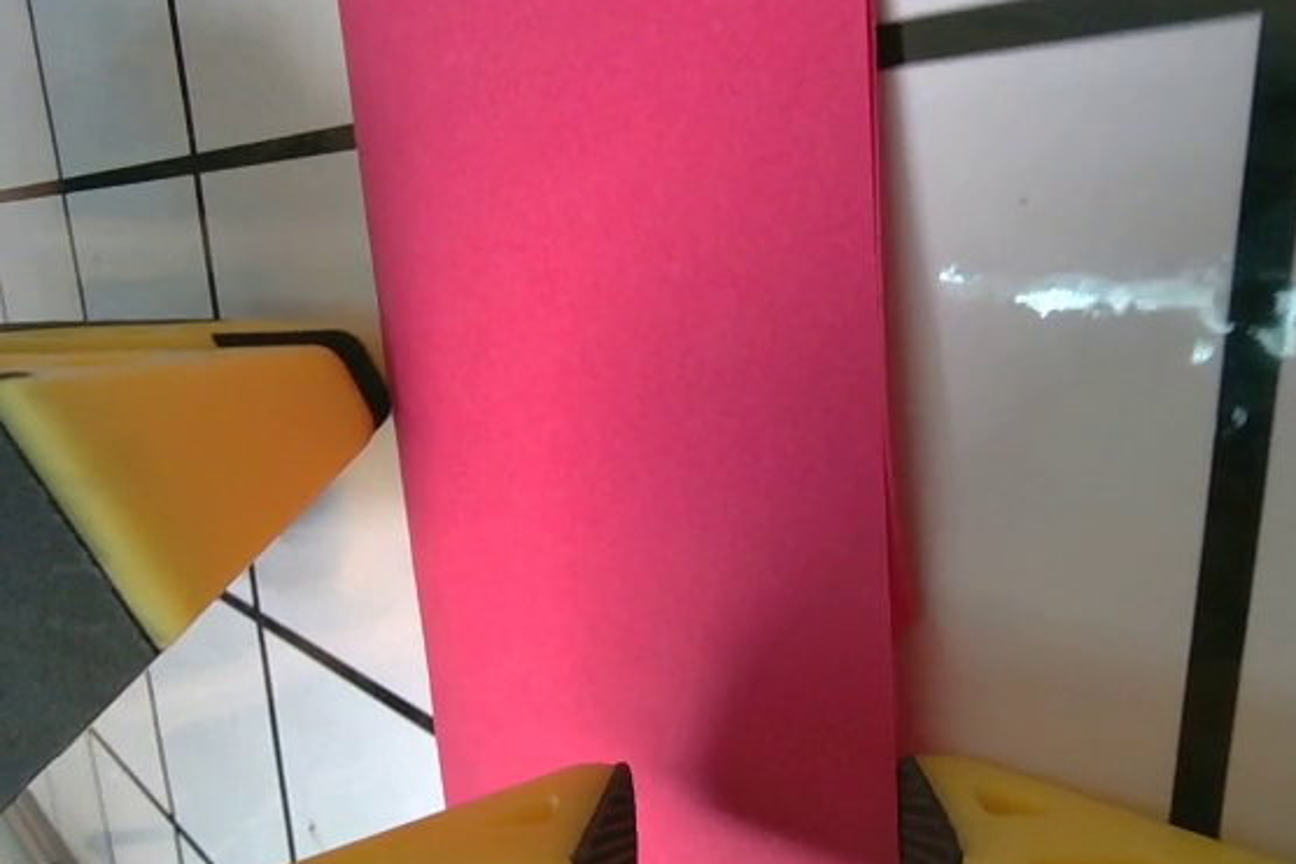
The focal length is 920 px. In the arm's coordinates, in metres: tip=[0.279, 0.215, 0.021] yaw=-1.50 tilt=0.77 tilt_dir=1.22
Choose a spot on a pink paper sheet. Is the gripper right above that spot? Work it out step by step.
Pink paper sheet: at (614, 98)
Spot straight below the gripper: (820, 773)
Error right in the picture ≈ -0.028 m
Error up in the picture ≈ 0.073 m
Picture right, in the arm's axes = (cos(yaw), sin(yaw)) = (cos(-1.50), sin(-1.50)) = (0.071, -0.997)
Picture up, in the arm's axes = (-sin(yaw), cos(yaw)) = (0.997, 0.071)
Move = error right × picture right + error up × picture up = -0.028 × (0.071, -0.997) + 0.073 × (0.997, 0.071) = (0.071, 0.033) m
Goal = tip + move = (0.279, 0.215) + (0.071, 0.033) = (0.350, 0.248) m
Length of the move = √(0.071² + 0.033²) = 0.078 m
Lined up (within 0.02 m)? 0.078 ≥ 0.02, so no
